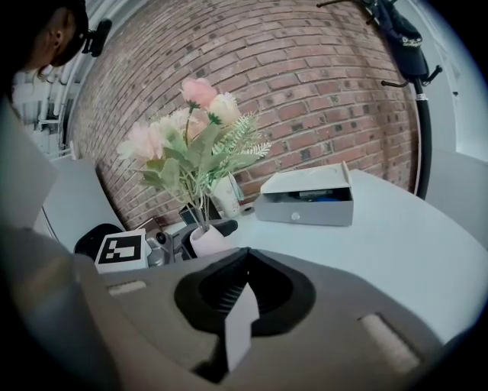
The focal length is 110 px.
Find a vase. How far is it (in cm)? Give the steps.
Location: (206, 241)
Endpoints: (191, 245), (222, 235)
Size in pixels = sqrt((222 - 191)^2 + (245 - 235)^2) = 33 px
Actual size ≈ 4.6 cm
Distance from the camera = focal length * actual size / size in pixels = 110 * 4.6 / 33 = 15.3 cm
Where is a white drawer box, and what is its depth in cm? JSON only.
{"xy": [305, 198], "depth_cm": 34.1}
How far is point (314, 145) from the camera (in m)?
0.398
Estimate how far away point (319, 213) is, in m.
0.215
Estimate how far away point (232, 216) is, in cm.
42.8
